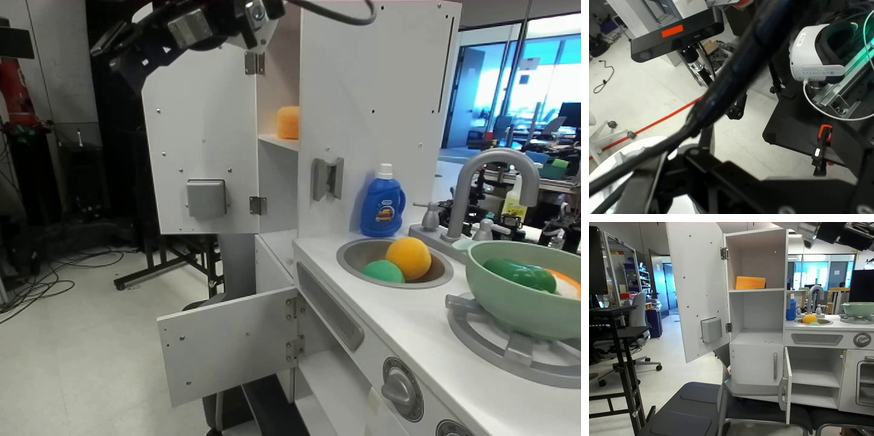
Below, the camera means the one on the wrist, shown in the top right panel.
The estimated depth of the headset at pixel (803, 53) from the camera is 55.8 cm.
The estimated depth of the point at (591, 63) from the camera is 372.0 cm.
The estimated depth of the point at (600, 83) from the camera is 303.6 cm.
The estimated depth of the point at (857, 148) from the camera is 13.1 cm.
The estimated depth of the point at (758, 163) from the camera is 142.1 cm.
